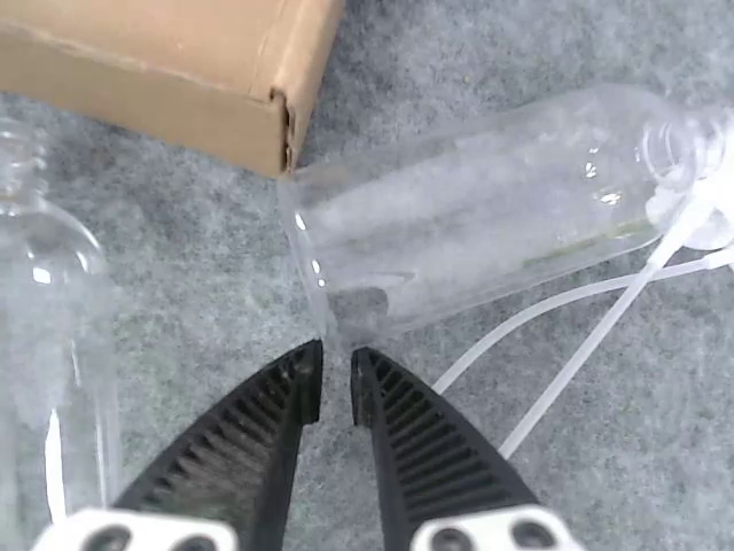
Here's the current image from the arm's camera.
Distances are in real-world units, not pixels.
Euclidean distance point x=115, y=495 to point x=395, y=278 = 8.7 centimeters
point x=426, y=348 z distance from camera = 14.1 centimeters
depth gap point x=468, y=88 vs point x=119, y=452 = 2.2 centimeters
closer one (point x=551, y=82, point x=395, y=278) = point x=395, y=278
